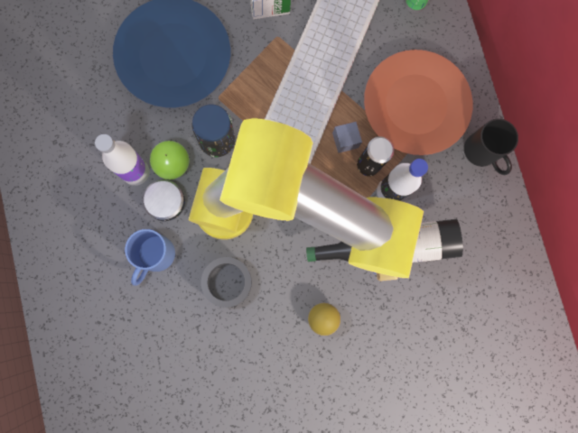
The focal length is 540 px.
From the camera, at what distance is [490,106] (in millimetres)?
1226

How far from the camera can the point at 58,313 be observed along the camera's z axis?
1.124m

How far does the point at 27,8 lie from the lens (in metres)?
1.215

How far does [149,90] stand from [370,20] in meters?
0.523

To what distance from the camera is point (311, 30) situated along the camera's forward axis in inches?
47.87

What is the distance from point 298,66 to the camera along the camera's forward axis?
120.3 centimetres

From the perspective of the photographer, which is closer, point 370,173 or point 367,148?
point 367,148

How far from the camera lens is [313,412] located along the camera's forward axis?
1.116m

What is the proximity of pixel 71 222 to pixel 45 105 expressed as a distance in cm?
26.9

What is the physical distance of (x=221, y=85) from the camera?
1208 mm

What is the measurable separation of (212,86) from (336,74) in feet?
0.905

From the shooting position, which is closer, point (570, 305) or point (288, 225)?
point (288, 225)

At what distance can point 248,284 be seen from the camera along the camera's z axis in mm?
1100

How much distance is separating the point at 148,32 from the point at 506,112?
86.7 cm

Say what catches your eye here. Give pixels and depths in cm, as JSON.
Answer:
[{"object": "ball", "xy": [324, 318], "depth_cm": 107.8}, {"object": "can", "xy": [375, 156], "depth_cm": 105.9}, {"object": "bottle", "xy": [402, 180], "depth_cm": 102.0}]

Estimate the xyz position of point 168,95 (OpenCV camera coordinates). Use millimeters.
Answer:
(-265, -267, 1188)

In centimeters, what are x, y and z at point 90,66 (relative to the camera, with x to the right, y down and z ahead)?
(-44.1, -33.4, 120.2)

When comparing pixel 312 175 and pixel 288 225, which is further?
pixel 288 225
